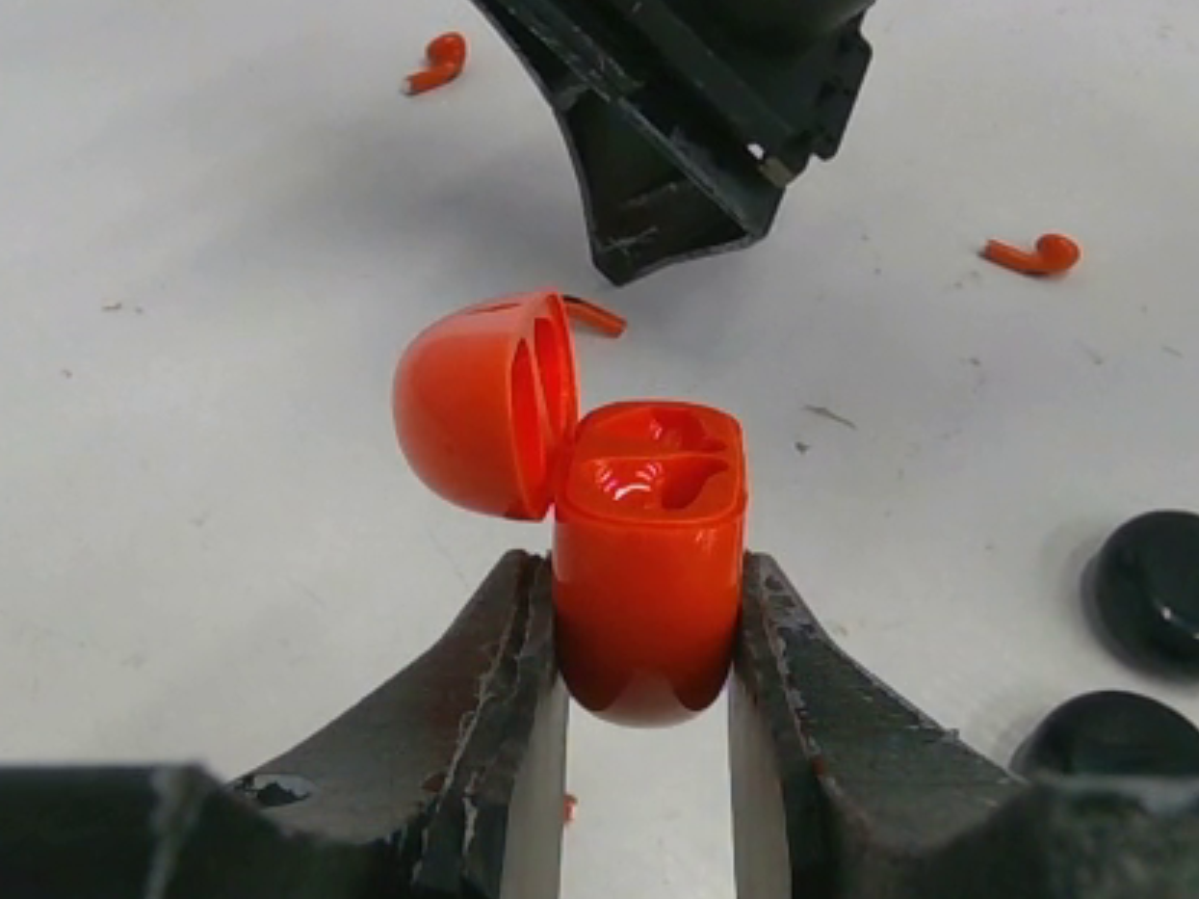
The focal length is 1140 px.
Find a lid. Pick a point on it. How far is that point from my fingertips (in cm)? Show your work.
Where the fingertips would meet: at (651, 579), depth ≈ 14.9 cm
Lid: at (486, 385), depth ≈ 11.6 cm
Forward = object depth − fingertip depth = 11.6 − 14.9 = -3.3 cm
Right of the fingertips ≈ -1.7 cm
Down from the fingertips ≈ -2.4 cm
Distance = √(forward² + right² + down²) = √((-3.3)² + (-1.7)² + (-2.4)²) = 4.4 cm
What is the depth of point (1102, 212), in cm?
42.4
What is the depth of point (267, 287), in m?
0.349
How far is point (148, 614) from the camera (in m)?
0.276
